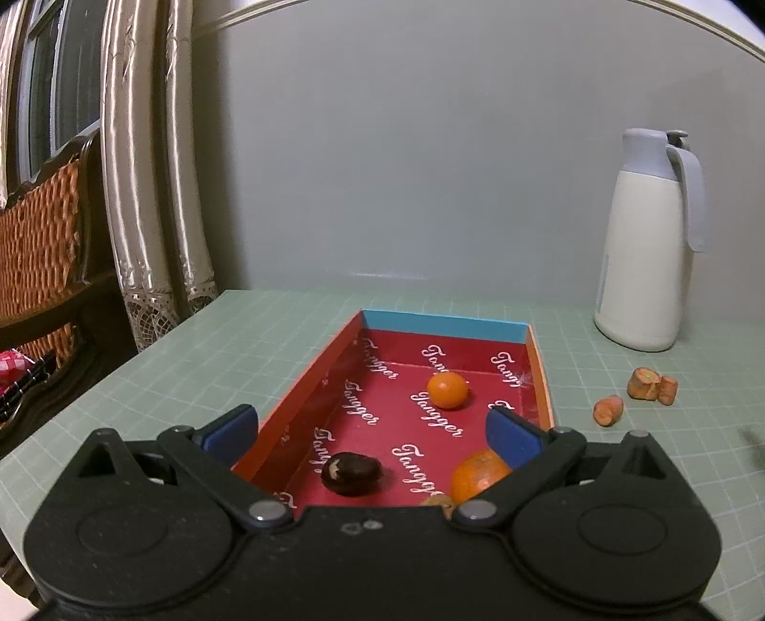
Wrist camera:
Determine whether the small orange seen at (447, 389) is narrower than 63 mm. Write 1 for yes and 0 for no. 1
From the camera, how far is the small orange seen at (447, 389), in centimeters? around 28.2 cm
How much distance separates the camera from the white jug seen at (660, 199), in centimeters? around 27.7 cm
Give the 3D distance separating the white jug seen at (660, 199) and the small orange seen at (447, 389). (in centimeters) around 31.5 cm
